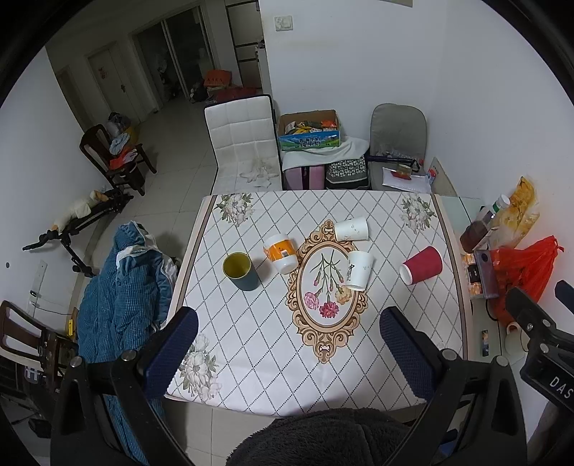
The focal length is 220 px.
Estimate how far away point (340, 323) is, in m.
0.505
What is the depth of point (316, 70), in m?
0.910
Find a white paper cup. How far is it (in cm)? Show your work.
Pixel: (359, 259)
Edges: (347, 269), (370, 272)
Size in the image = sqrt((370 - 347)**2 + (272 - 269)**2) = 23 px
Physical size ~ 5.8 cm
Depth = focal length * physical size / size in the image = 220 * 5.8 / 23 = 55.5 cm
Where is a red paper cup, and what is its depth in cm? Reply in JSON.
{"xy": [425, 264], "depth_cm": 48.5}
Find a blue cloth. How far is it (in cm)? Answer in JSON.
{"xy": [126, 301], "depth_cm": 79.5}
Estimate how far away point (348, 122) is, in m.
1.166
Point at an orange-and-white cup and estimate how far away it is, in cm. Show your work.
Pixel: (280, 251)
Edges: (271, 236), (291, 271)
Size in the image = sqrt((291 - 271)**2 + (271 - 236)**2) = 40 px
Physical size ~ 10.3 cm
Depth = focal length * physical size / size in the image = 220 * 10.3 / 40 = 56.6 cm
